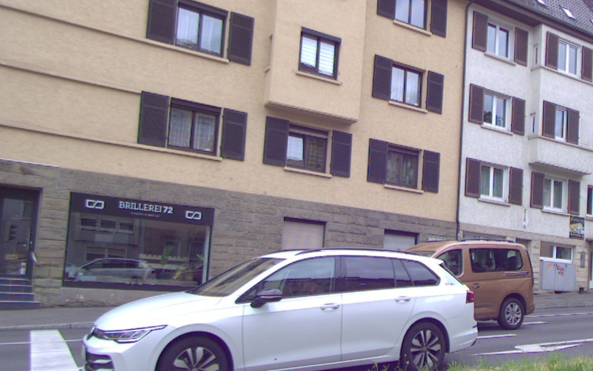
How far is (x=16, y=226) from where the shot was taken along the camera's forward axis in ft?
64.4

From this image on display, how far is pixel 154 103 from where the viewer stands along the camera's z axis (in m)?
17.6

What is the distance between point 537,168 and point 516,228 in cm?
296

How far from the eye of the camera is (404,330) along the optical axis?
249 inches

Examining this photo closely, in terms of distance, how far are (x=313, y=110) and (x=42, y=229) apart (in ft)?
29.2

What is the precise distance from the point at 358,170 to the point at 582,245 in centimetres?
1225

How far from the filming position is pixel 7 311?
1338 cm

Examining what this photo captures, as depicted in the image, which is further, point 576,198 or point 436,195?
point 576,198

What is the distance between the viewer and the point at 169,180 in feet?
57.3

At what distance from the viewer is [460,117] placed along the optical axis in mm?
22347

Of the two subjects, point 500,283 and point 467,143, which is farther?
point 467,143

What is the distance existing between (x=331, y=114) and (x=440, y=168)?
16.8ft

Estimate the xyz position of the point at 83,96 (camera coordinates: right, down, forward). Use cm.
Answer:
(-586, -232, 1688)

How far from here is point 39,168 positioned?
16.2 meters

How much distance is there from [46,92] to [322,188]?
28.1 ft

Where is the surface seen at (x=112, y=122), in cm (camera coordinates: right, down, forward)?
(-517, -168, 1711)

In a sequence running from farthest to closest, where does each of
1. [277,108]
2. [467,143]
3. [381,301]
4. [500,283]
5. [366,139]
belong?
[467,143], [366,139], [277,108], [500,283], [381,301]

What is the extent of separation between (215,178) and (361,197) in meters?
5.26

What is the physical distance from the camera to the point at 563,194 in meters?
24.7

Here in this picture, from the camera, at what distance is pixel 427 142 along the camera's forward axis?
70.9 ft

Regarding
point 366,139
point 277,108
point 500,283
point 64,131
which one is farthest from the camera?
point 366,139

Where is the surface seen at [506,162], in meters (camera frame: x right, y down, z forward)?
(8.98, -0.96, 23.32)

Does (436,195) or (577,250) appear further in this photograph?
(577,250)
